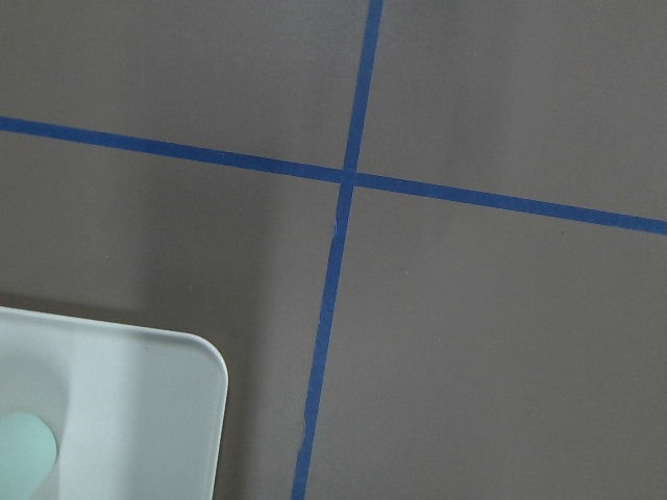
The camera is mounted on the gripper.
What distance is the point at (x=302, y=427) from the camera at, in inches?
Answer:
approximately 14.2 inches
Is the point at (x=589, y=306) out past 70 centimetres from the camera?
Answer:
no
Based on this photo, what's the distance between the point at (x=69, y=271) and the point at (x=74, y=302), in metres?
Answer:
approximately 0.023 metres
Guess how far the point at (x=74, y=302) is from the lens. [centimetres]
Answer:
approximately 35.3 centimetres
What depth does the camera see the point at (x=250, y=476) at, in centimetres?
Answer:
approximately 36.0 centimetres
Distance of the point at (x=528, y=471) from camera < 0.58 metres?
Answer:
yes
